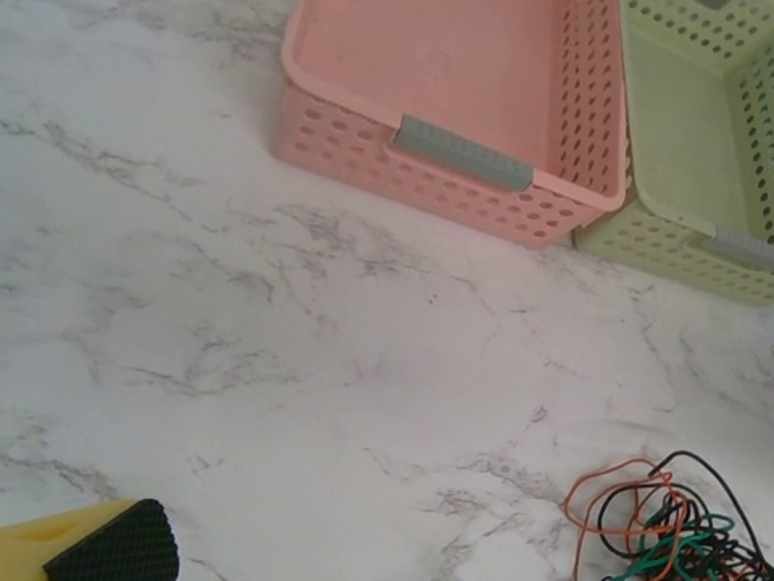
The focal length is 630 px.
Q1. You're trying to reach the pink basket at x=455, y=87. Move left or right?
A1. left

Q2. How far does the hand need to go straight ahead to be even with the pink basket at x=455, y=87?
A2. Around 427 millimetres to go.

